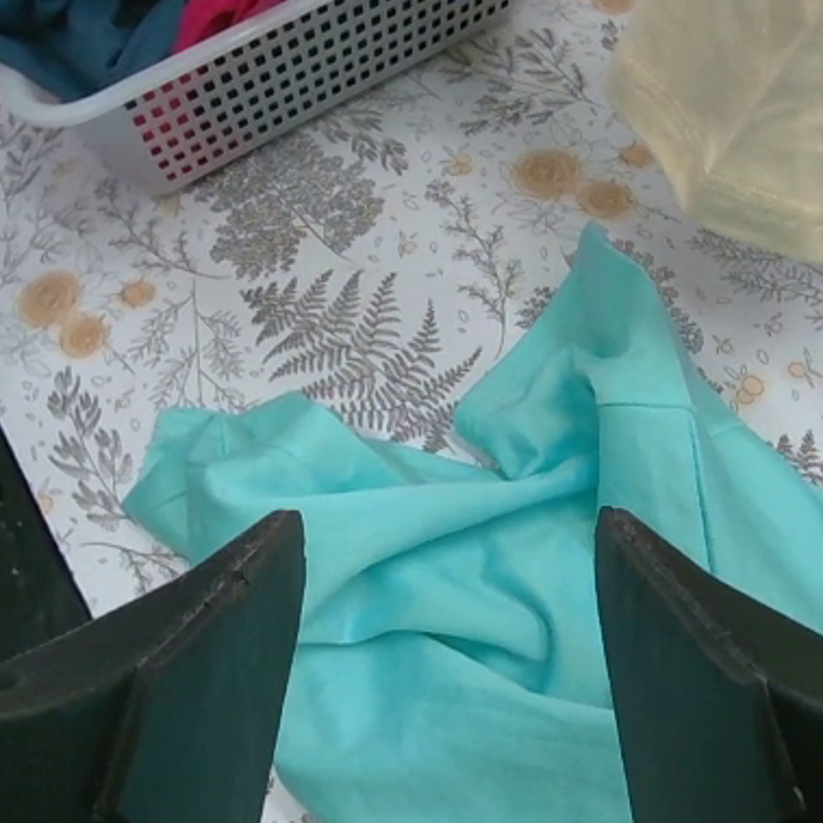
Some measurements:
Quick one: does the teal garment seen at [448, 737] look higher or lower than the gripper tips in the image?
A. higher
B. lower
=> B.
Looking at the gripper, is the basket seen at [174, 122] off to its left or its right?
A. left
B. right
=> A.
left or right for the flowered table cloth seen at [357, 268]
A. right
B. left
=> B.
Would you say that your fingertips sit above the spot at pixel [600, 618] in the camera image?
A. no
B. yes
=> B.
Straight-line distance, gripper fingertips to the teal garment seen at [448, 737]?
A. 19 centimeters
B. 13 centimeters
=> A.
